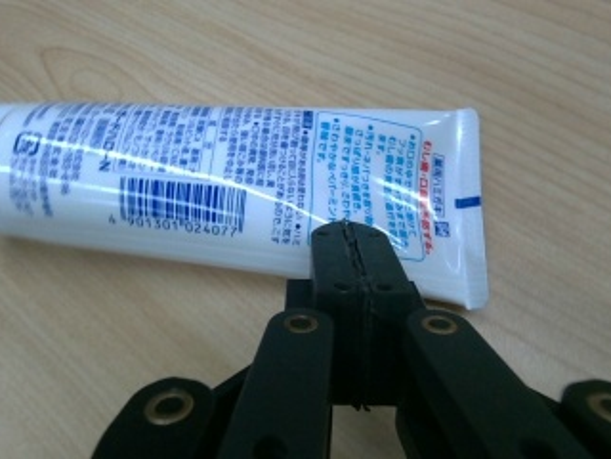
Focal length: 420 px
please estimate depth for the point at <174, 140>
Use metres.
Somewhere near 0.117 metres.
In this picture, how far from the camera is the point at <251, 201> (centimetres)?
Close to 11.6 centimetres.
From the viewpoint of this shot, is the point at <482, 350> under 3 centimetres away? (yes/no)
no
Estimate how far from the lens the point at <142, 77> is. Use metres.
Estimated at 0.156 metres.
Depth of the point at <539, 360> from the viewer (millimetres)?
110 millimetres, roughly.
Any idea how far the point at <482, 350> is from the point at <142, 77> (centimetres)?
It comes to 14.9 centimetres.
